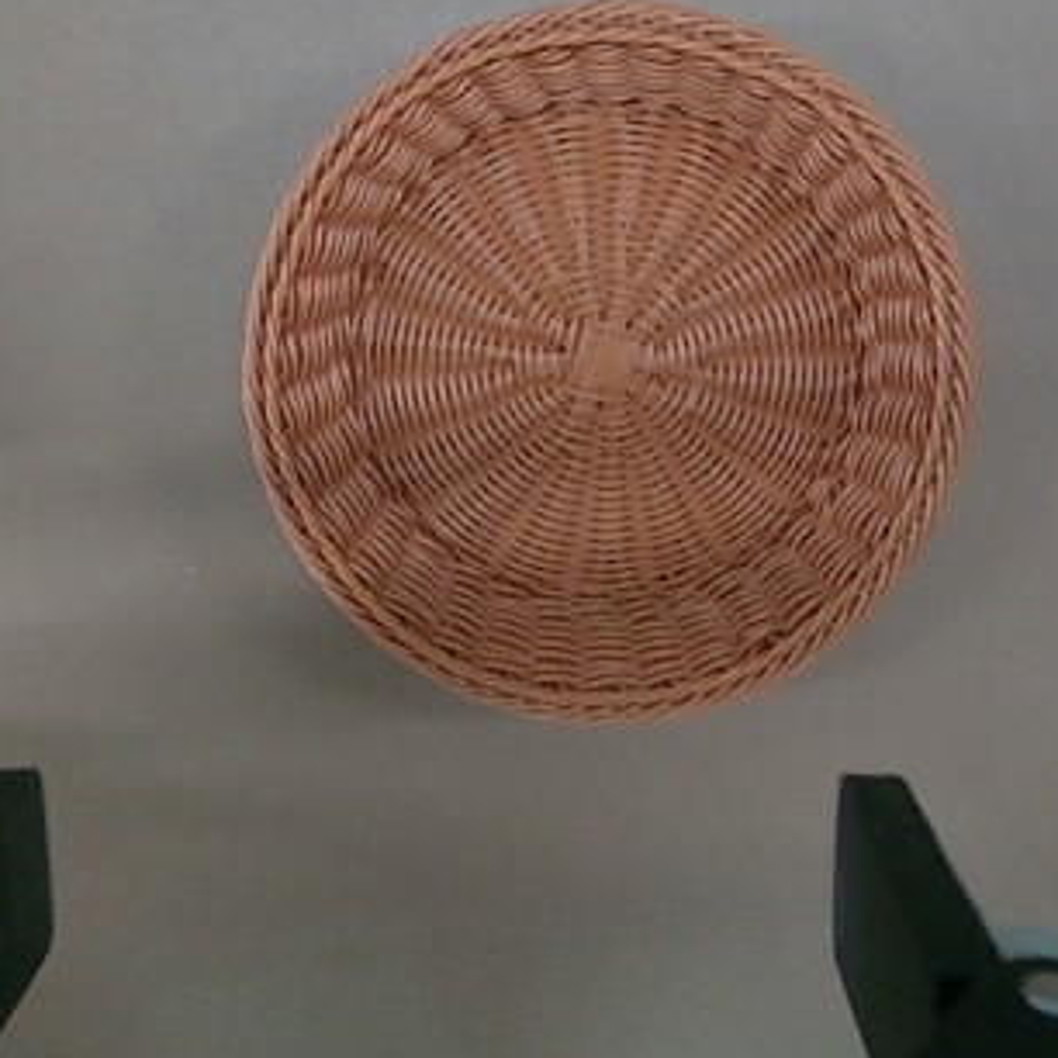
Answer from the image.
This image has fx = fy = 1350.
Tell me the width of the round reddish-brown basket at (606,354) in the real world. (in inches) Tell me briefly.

It's about 11.3 in across.

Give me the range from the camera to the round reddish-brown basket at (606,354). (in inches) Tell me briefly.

Close to 22.7 in.

